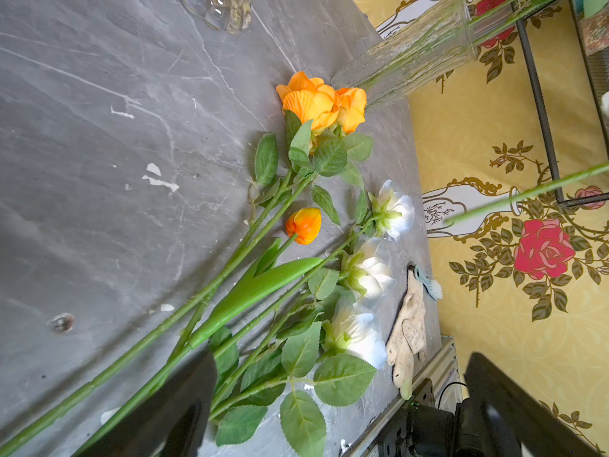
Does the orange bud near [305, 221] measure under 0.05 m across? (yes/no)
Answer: yes
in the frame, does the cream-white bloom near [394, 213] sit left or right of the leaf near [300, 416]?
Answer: right
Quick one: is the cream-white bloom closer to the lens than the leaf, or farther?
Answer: farther
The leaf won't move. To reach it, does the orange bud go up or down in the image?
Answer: down
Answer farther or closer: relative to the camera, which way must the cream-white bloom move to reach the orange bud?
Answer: closer
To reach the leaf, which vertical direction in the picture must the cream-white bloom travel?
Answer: down
